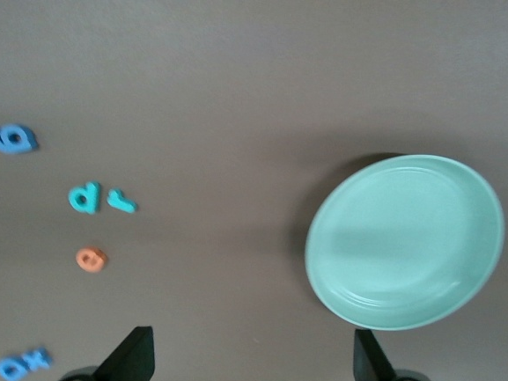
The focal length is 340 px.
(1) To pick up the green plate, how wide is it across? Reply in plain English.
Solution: To fit around the green plate, the fingers should spread 7.8 inches.
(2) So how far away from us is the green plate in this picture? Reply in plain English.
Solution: The estimated depth of the green plate from the camera is 14.2 inches.
